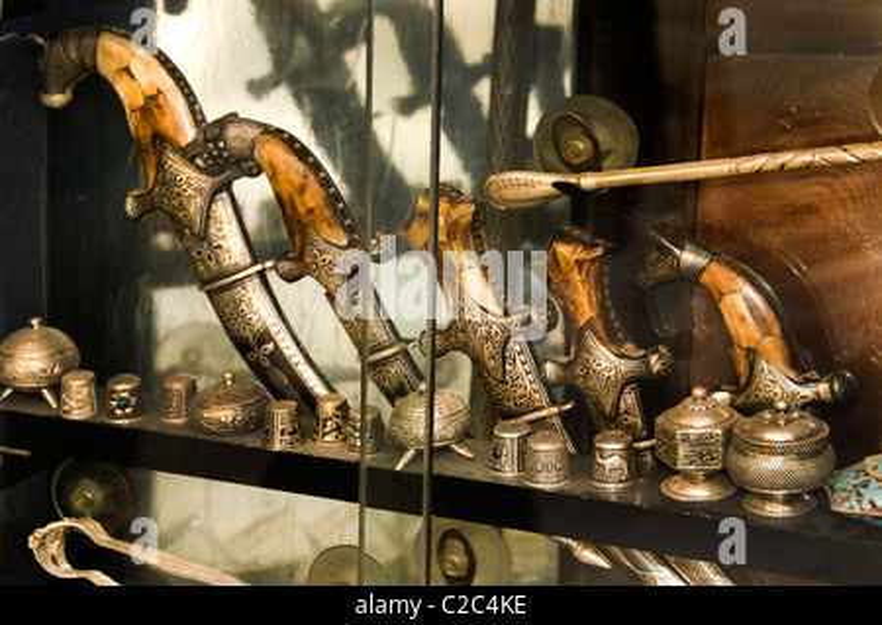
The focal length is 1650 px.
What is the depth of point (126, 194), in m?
1.013
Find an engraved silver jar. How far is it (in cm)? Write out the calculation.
Pixel: (696, 447)
Opposite edges: (694, 500), (696, 386)
Apparent size = √((696 - 694)² + (500 - 386)²) = 114 px
Actual size ≈ 5.8 cm
Depth = focal length · actual size / apparent size = 1650 · 5.8 / 114 = 83.9 cm
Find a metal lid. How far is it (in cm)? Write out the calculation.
Pixel: (783, 432)
Opposite edges: (735, 428), (828, 433)
Apparent size = √((828 - 735)² + (433 - 428)²) = 93 px
Actual size ≈ 4.5 cm
Depth = focal length · actual size / apparent size = 1650 · 4.5 / 93 = 79.8 cm
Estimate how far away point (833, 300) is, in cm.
82.7
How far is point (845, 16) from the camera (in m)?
0.794
